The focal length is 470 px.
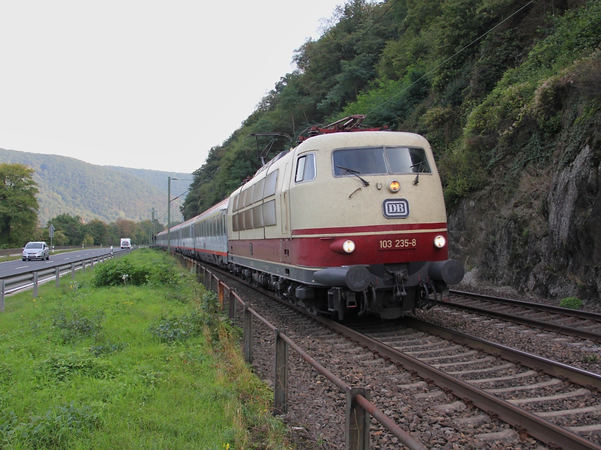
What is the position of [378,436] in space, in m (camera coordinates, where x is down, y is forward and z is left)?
(1.86, 4.12, -0.68)

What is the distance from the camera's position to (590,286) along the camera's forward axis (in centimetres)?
996

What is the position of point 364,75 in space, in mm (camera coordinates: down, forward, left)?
(-11313, 35494, -4821)

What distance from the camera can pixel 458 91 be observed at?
20600mm

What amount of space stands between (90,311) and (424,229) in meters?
7.05

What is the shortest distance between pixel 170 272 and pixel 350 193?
1168cm

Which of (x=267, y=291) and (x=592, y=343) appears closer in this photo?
(x=592, y=343)

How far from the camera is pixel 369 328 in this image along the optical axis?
843cm

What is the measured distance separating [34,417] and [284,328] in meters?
5.16

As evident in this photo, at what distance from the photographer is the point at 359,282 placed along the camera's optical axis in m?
7.11

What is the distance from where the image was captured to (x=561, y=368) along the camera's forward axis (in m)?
5.21

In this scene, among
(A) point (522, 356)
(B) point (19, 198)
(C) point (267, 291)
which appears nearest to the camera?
(A) point (522, 356)

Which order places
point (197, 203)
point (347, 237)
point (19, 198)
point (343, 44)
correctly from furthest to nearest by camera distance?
point (197, 203) > point (19, 198) > point (343, 44) > point (347, 237)

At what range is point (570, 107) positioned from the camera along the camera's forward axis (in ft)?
40.7

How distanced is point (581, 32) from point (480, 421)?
1371 centimetres

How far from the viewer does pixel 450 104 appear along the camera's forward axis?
20559mm

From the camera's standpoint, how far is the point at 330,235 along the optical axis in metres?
7.67

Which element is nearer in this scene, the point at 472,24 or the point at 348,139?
the point at 348,139

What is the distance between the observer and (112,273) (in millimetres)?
15698

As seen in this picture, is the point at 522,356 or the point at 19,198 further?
the point at 19,198

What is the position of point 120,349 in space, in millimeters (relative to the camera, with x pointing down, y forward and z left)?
(1914, 7253, 2755)

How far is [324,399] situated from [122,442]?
2.14 meters

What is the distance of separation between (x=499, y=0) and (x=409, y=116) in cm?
733
